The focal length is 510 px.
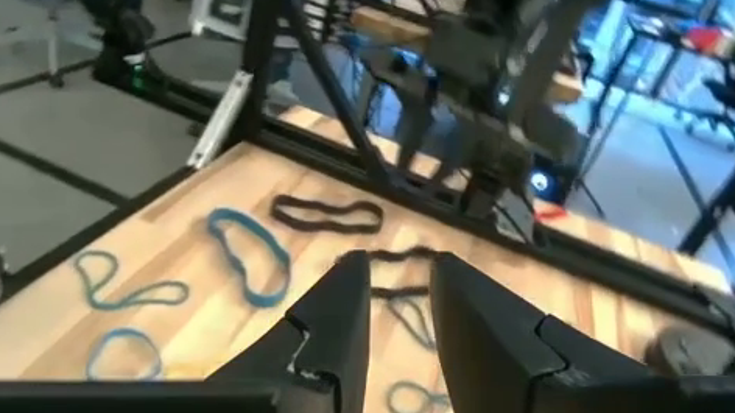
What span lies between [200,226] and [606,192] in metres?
2.800

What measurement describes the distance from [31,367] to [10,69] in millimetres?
2673

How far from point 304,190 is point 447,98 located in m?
0.341

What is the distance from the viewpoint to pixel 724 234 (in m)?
1.370

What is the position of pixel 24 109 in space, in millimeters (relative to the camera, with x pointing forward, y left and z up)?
(2210, 1526, 429)

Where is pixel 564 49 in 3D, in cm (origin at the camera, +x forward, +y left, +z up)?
(37.3, -14.6, 11.7)

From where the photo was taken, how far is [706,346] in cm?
59.0

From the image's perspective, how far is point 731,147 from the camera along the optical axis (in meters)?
4.045

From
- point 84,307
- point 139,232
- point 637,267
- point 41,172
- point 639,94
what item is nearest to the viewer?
point 84,307

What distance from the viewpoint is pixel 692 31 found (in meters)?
3.605

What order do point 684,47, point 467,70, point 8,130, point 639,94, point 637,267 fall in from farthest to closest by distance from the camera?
1. point 639,94
2. point 684,47
3. point 8,130
4. point 637,267
5. point 467,70

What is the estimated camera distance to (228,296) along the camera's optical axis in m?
0.507

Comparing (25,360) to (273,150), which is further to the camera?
(273,150)

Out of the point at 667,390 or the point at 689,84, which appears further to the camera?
the point at 689,84

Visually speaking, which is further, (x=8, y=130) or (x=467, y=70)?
(x=8, y=130)

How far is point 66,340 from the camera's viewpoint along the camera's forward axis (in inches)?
16.58

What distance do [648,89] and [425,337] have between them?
4219mm

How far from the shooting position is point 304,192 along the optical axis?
27.48 inches

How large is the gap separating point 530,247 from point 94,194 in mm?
1716

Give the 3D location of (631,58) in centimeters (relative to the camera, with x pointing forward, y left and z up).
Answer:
(394.2, -207.0, 116.3)

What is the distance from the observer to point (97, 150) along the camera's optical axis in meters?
2.098

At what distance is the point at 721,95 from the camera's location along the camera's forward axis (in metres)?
3.839

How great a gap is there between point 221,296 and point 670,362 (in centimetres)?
48.4
